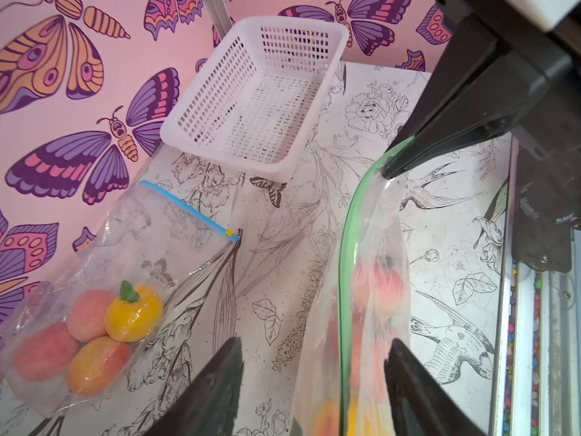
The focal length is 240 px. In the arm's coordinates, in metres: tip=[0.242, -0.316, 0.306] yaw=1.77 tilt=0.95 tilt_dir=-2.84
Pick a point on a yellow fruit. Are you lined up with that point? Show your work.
Yellow fruit: pixel (132, 315)
Going straight down, the gripper lands at: (344, 348)
Error right in the image ≈ -0.298 m
Error up in the image ≈ 0.040 m
Image right, in the arm's axes = (cos(yaw), sin(yaw)) = (cos(1.77), sin(1.77)) = (-0.198, 0.980)
Image up, in the arm's axes = (-sin(yaw), cos(yaw)) = (-0.980, -0.198)
Move = error right * image right + error up * image up = -0.298 * (-0.198, 0.980) + 0.040 * (-0.980, -0.198) = (0.020, -0.300) m
Target = tip + move = (0.242, -0.316) + (0.020, -0.300) = (0.262, -0.616) m
Length of the move = sqrt(0.020^2 + (-0.300)^2) = 0.301 m
Lined up (within 0.02 m)? 0.301 >= 0.02, so no
